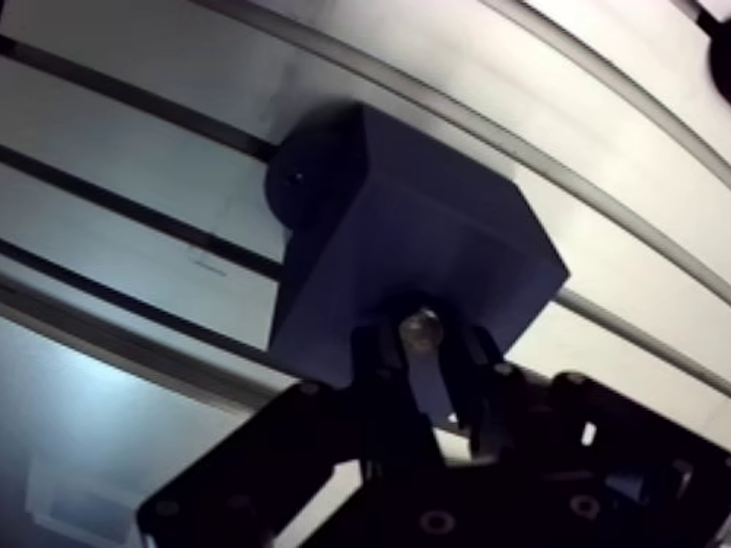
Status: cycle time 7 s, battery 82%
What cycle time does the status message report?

7 s

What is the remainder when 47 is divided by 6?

The remainder is 5, because 6 times 7 is 42.

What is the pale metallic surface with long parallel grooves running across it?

It looks like a slotted metal table or work surface.

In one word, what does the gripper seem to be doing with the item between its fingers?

Grasping

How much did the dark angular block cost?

The photo can't show what the block cost.

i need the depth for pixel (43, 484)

Around 31.6 centimetres.

